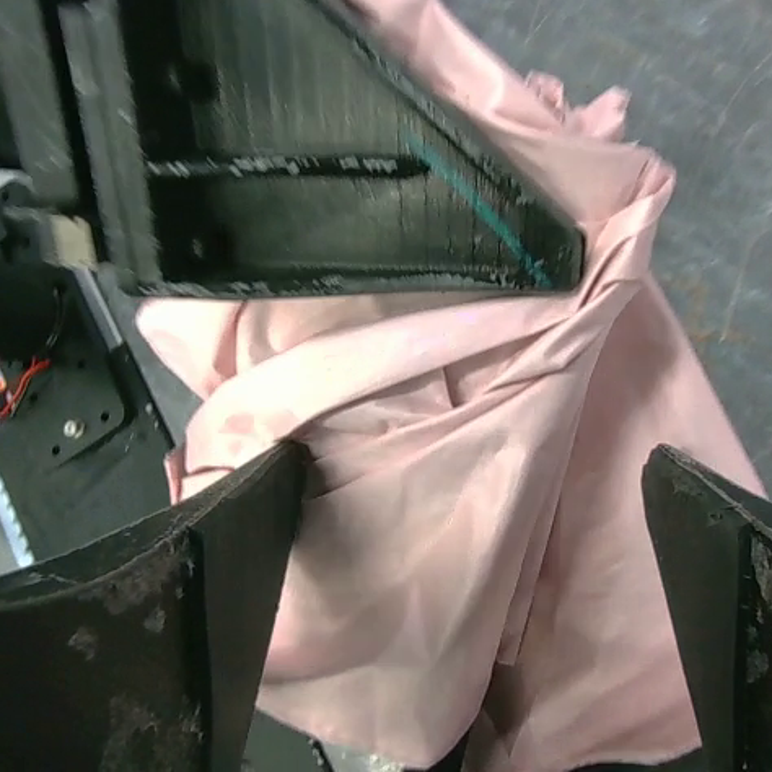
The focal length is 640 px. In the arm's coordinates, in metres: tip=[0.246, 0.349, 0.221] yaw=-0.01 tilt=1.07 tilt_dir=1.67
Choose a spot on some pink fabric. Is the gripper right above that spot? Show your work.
Pink fabric: pixel (473, 569)
Where the gripper would land: (470, 458)
Gap right in the image ~ 0.003 m
Gap up in the image ~ -0.023 m
Image right, in the arm's axes = (cos(yaw), sin(yaw)) = (cos(-0.01), sin(-0.01)) = (1.000, -0.010)
Image up, in the arm's axes = (-sin(yaw), cos(yaw)) = (0.010, 1.000)
Move = gap right * image right + gap up * image up = 0.003 * (1.000, -0.010) + (-0.023) * (0.010, 1.000) = (0.003, -0.023) m
Goal = tip + move = (0.246, 0.349) + (0.003, -0.023) = (0.249, 0.326) m
Length of the move = sqrt(0.003**2 + (-0.023)**2) = 0.023 m
Lined up (within 0.02 m)? 0.023 >= 0.02, so no
